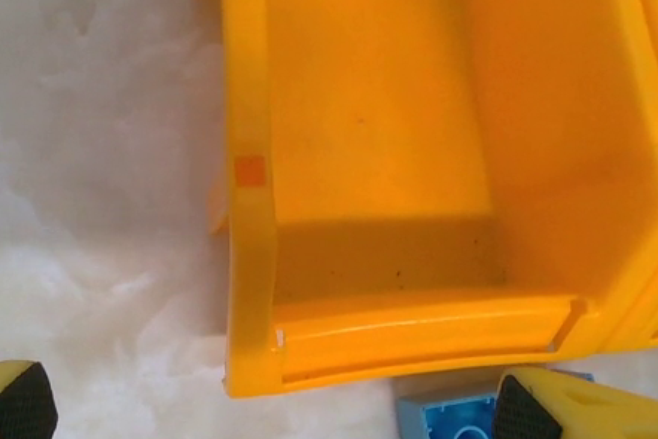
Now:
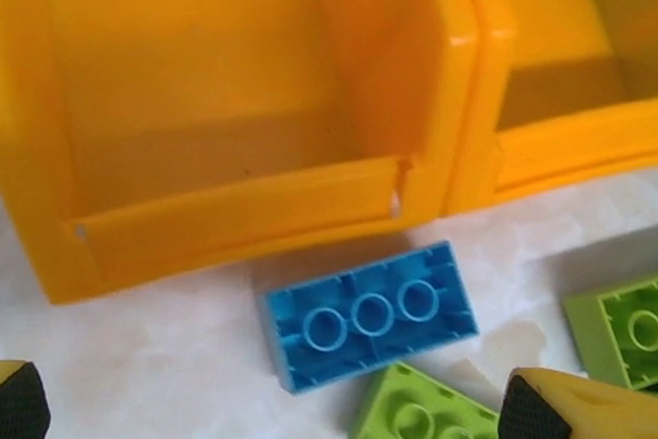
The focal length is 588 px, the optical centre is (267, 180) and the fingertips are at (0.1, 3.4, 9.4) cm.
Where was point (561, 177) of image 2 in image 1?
out of view
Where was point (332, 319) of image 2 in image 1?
out of view
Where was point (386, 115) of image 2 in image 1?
[553, 247]
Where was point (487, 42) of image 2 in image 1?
out of view
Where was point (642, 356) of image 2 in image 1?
out of view
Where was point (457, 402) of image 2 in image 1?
out of view
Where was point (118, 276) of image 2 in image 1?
[298, 378]
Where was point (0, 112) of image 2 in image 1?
[266, 239]
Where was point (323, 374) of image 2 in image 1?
out of view
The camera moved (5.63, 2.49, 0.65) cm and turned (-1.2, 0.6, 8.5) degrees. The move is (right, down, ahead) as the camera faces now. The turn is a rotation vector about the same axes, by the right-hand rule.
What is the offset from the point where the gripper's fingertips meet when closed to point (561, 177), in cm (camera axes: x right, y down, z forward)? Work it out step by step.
Match in image 1: out of view, so can't triangulate
Depth ≈ 19.1 cm
Right of the camera ≈ 9.7 cm
Down from the camera ≈ -0.1 cm
From the fingertips = (right, down, depth) − fingertips = (9.7, -0.1, 19.1) − (0.1, 3.4, 9.4) = (9.6, -3.5, 9.7) cm
Is that point where the fingertips would close? no
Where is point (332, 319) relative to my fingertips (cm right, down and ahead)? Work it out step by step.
Match in image 1: out of view, so can't triangulate
Depth ≈ 18.6 cm
Right of the camera = (x − centre x) × depth / focal length = (332 − 267) × 18.6 / 588 = 2.1 cm
Down from the camera = (y − centre y) × depth / focal length = (319 − 180) × 18.6 / 588 = 4.4 cm
From the fingertips = (right, down, depth) − fingertips = (2.1, 4.4, 18.6) − (0.1, 3.4, 9.4) = (2.0, 1.0, 9.2) cm
Is that point where the fingertips would close? no
